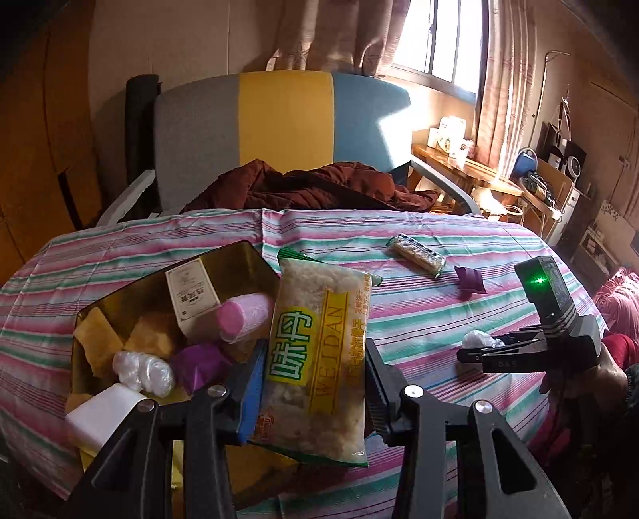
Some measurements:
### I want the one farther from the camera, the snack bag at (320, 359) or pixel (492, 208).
Pixel (492, 208) is more distant.

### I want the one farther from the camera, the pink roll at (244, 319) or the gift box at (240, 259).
The gift box is more distant.

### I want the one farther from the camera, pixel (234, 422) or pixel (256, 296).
Pixel (256, 296) is more distant.

